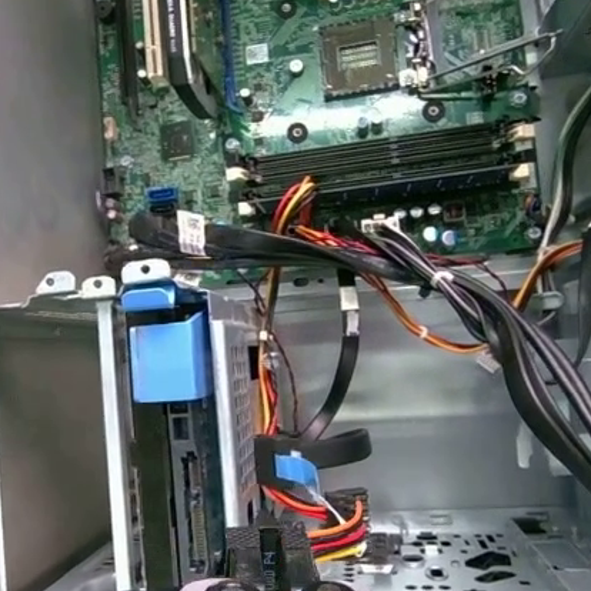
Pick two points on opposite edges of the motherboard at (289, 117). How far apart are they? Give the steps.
Physical size ≈ 24.4 cm
Edge pixels: (104, 117), (536, 117)
Size in pixels = 536 - 104 = 432 px
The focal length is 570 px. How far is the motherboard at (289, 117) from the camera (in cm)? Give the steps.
Distance from the camera = focal length · physical size / size in pixels = 570 · 24.4 / 432 = 32.2 cm
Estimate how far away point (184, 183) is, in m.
0.338
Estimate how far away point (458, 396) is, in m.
0.317
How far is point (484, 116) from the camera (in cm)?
30.2
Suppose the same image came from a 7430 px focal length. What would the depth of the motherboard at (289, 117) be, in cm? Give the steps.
Distance from the camera = focal length · physical size / size in pixels = 7430 · 24.4 / 432 = 419.7 cm
